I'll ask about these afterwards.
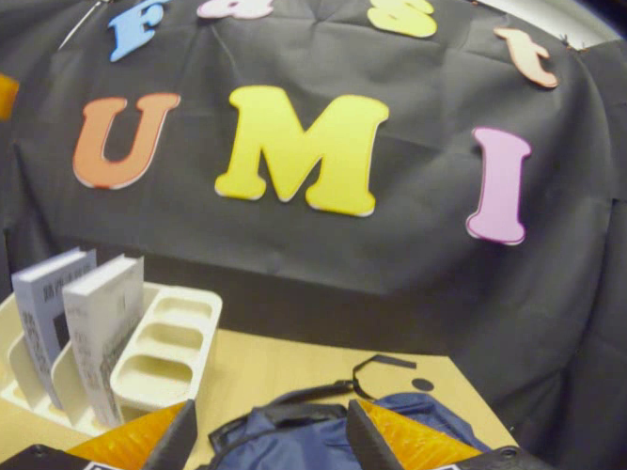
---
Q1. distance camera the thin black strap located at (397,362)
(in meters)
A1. Roughly 0.689 metres from the viewpoint.

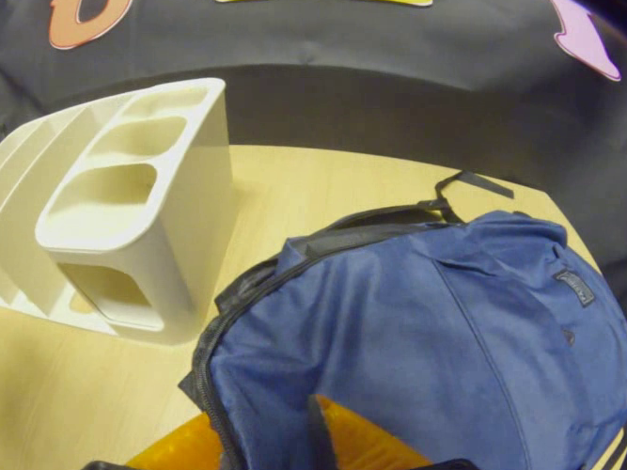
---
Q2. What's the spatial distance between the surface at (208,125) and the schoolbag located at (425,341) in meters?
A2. Just about 0.281 metres.

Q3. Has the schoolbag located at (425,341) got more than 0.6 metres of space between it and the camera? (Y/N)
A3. N

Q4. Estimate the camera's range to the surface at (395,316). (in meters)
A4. About 0.249 metres.

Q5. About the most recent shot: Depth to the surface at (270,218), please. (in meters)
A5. It's 0.418 metres away.

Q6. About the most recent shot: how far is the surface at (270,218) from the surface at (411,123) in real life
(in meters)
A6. ~0.337 metres

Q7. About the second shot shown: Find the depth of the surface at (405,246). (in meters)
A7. Somewhere near 0.311 metres.

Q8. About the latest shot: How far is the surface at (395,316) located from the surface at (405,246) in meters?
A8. Somewhere around 0.092 metres.

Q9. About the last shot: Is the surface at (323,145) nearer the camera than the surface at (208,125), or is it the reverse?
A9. the surface at (208,125)

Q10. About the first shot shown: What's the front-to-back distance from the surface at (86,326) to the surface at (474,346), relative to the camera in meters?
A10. 0.460 metres farther.

